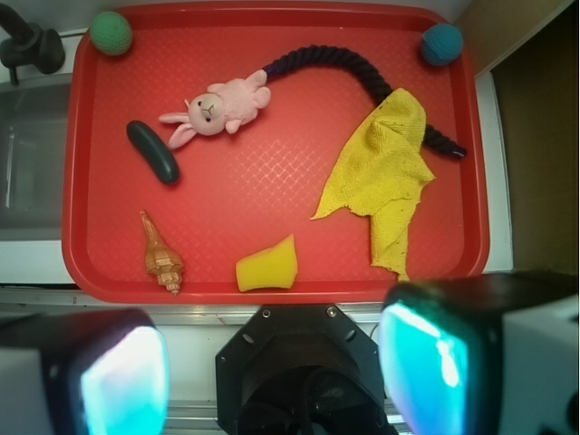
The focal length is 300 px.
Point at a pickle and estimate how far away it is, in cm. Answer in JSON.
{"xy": [151, 152], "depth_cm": 26.6}
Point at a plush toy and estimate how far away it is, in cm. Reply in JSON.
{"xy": [217, 109], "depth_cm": 25.3}
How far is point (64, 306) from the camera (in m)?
0.279
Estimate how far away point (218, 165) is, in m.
0.286
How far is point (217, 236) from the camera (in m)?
0.282
